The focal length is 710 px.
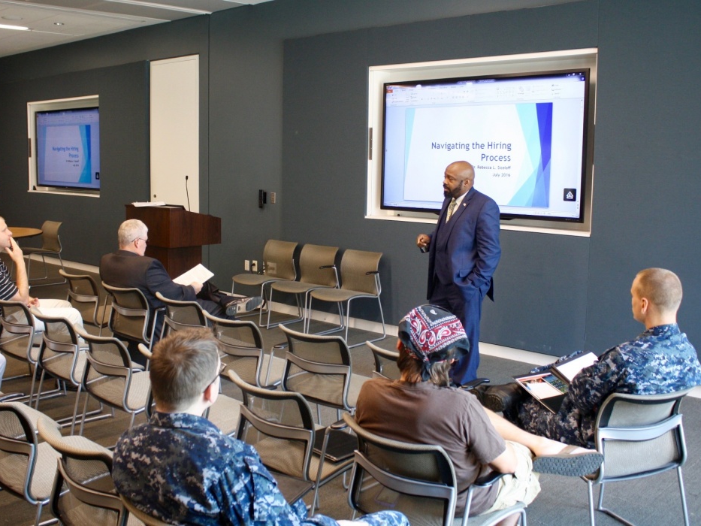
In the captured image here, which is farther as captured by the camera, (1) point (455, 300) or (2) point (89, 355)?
(1) point (455, 300)

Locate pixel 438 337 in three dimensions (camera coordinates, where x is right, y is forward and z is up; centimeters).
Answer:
(29, 236, -25)

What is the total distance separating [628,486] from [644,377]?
1.17 m

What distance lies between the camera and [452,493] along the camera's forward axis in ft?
7.47

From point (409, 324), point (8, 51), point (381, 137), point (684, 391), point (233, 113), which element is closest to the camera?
point (409, 324)

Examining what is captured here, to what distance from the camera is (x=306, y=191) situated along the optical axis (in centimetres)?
764

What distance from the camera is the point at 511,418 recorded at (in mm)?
3404

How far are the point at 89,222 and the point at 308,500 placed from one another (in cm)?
835

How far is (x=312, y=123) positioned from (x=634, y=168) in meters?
3.40

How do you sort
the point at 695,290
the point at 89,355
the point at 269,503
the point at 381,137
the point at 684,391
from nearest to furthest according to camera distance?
the point at 269,503 → the point at 684,391 → the point at 89,355 → the point at 695,290 → the point at 381,137

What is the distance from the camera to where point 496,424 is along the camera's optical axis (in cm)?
285

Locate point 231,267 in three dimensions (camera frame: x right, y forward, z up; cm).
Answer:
(-145, 861, -6)

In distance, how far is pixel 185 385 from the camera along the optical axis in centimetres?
188

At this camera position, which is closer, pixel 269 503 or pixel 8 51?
pixel 269 503

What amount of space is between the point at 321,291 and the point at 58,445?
4571 mm

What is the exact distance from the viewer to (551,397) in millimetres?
3234

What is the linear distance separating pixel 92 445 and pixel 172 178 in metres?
7.05

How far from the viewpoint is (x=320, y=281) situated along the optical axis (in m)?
7.24

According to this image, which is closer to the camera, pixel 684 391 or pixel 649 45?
pixel 684 391

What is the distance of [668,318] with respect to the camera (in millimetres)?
2958

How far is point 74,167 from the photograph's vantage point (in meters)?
11.3

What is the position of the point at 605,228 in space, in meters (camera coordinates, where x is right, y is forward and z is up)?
(1.99, 5.56, 0.27)

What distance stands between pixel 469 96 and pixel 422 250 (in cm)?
169
